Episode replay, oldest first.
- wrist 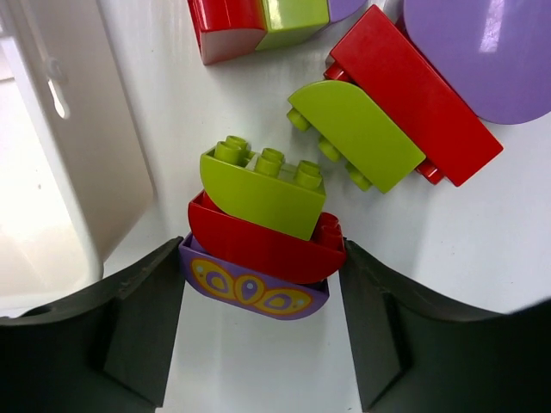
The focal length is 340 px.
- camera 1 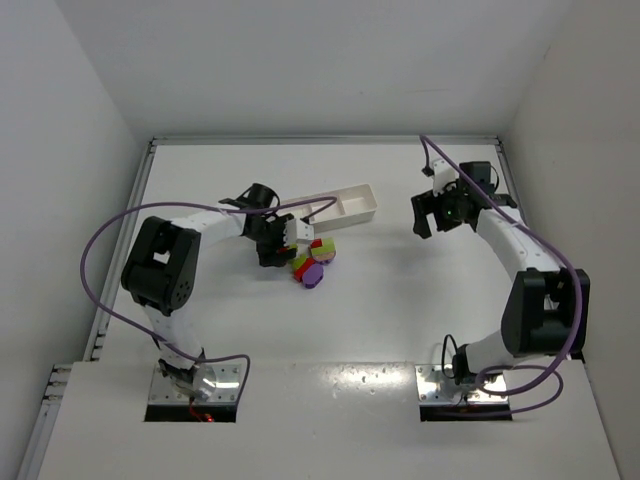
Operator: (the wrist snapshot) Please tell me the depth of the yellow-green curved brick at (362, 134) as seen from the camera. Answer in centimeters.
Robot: 11
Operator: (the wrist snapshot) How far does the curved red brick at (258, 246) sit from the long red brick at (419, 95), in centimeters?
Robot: 7
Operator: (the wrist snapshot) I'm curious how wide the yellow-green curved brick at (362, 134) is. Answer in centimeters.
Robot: 2
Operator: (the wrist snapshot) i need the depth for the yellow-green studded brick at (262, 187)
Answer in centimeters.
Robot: 12
